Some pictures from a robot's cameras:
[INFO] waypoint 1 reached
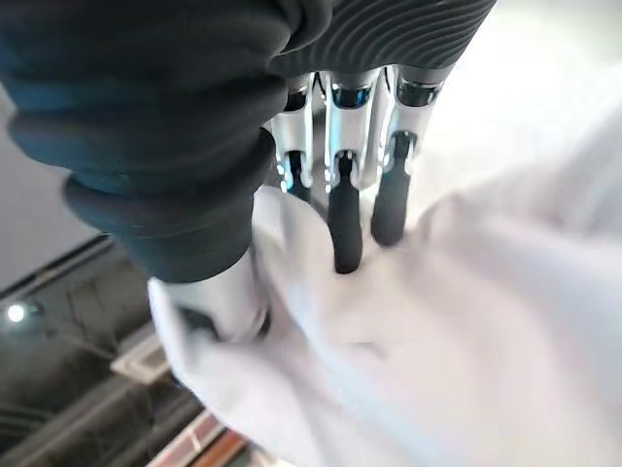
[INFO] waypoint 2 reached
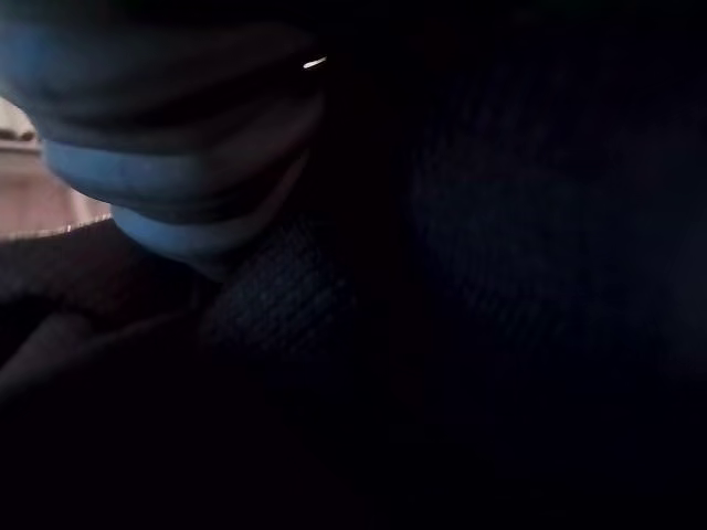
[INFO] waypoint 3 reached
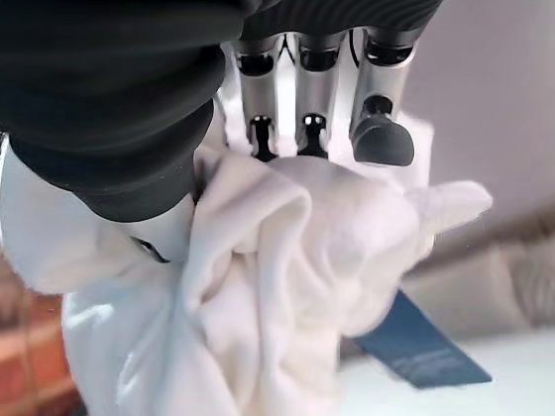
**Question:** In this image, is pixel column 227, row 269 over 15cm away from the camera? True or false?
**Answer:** False

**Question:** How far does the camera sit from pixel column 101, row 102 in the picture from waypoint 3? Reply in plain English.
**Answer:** The depth is 4.8cm.

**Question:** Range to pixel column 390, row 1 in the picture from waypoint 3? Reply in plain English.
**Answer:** Pixel column 390, row 1 in the picture from waypoint 3 sits about 8.8cm away.

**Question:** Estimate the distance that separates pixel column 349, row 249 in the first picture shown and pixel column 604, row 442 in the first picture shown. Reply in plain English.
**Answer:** Estimated: 9.5cm.

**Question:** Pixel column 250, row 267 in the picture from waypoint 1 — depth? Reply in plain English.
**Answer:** Pixel column 250, row 267 in the picture from waypoint 1 sits about 9.3cm away.

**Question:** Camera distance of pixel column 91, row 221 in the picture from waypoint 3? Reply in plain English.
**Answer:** I'd say 9.9cm.

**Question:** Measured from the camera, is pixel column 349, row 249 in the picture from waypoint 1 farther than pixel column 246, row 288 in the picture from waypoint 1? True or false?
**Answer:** True

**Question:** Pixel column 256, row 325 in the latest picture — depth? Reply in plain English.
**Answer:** 10.3cm from the camera.

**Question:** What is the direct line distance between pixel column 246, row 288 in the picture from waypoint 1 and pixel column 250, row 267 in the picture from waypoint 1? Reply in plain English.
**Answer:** Around 0.7cm.

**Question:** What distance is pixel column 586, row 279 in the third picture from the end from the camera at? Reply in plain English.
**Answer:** Roughly 10.6cm from the viewpoint.

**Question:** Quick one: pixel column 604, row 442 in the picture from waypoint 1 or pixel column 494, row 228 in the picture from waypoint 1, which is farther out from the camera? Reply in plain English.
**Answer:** Pixel column 494, row 228 in the picture from waypoint 1 is further away.

